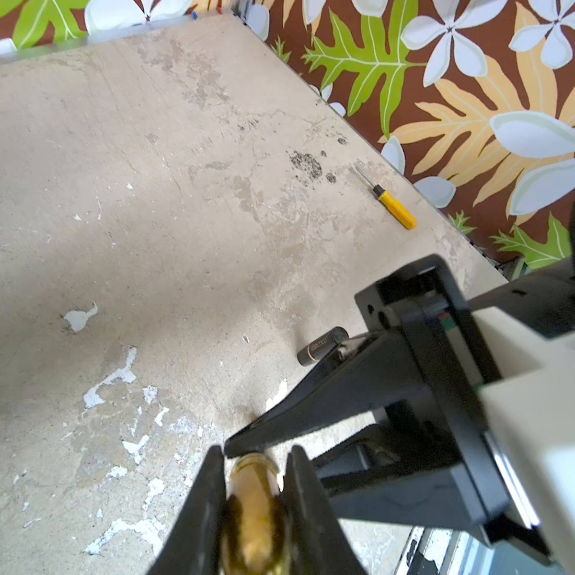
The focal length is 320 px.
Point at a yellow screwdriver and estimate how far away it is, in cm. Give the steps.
Pixel: (382, 194)
Edge pixels: (354, 166), (414, 227)
Apparent size = √((414 - 354)² + (227 - 166)²) = 86 px
Physical size ≈ 14.0 cm
Distance from the camera = focal length · physical size / apparent size = 320 · 14.0 / 86 = 52.1 cm
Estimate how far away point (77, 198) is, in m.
0.370
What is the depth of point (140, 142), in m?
0.432
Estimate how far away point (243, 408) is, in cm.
33.1
